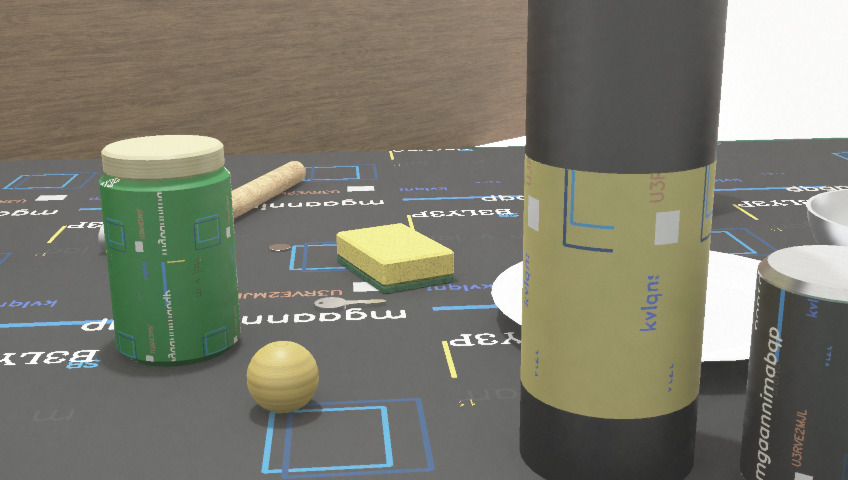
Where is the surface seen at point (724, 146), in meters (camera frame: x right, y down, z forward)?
(0.387, -0.120, 1.279)

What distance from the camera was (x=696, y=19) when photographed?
41.1cm

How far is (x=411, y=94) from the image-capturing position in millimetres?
4821

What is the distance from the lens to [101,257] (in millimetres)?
840

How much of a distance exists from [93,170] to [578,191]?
87.4cm

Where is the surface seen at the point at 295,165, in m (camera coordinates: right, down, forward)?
(-0.139, -0.081, 1.078)

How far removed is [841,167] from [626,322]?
82.0 cm

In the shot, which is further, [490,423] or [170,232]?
[170,232]

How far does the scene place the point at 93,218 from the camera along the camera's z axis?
963mm

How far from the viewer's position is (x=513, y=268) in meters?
0.74

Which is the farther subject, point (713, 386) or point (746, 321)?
point (746, 321)

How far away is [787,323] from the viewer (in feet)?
1.41

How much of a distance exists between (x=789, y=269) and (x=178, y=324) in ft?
1.16

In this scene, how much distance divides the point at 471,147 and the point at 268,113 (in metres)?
1.33

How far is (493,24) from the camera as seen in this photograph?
16.874 ft

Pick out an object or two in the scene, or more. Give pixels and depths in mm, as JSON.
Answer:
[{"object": "sponge", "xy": [395, 258], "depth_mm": 743}, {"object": "key", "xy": [343, 304], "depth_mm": 713}]

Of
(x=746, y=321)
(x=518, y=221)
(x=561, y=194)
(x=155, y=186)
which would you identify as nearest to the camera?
(x=561, y=194)

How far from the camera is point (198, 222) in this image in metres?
0.59
